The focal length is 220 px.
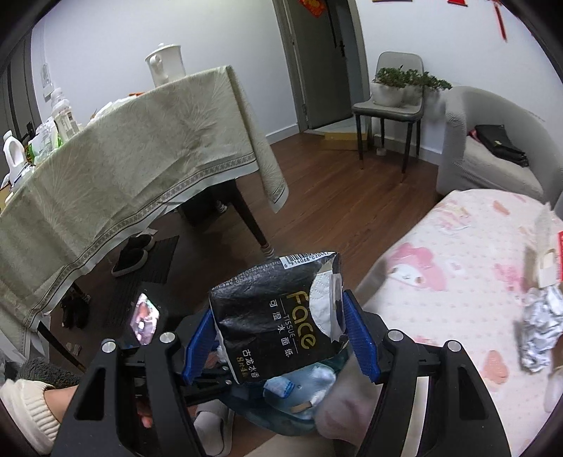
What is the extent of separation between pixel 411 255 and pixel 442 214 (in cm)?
7.8

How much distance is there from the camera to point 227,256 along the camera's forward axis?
0.96m

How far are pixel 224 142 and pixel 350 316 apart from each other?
0.48 meters

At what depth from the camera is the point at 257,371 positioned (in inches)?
3.76

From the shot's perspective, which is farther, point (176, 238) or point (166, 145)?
point (176, 238)

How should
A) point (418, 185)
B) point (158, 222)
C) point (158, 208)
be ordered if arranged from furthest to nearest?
point (158, 222) → point (418, 185) → point (158, 208)

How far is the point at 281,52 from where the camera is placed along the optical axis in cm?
153.2

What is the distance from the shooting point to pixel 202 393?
0.16 meters

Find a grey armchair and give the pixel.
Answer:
[489, 151]

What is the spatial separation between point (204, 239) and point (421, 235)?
41.57 inches

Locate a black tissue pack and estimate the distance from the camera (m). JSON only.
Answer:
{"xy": [278, 316], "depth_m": 0.105}

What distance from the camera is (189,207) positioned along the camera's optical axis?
112.5 cm

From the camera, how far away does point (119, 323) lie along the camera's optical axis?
75.2 cm

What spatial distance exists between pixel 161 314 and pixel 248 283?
0.10 m

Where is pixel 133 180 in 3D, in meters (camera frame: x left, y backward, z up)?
(0.311, -0.369, 0.121)

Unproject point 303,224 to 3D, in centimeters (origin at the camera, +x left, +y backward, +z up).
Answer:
(-10.9, -102.1, 6.1)

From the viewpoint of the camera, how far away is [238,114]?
0.44 meters

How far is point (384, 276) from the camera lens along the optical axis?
0.17 m

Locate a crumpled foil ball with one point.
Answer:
(540, 329)

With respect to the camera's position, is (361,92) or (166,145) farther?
(361,92)

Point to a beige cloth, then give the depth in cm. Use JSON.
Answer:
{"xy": [116, 169], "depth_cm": 33.5}
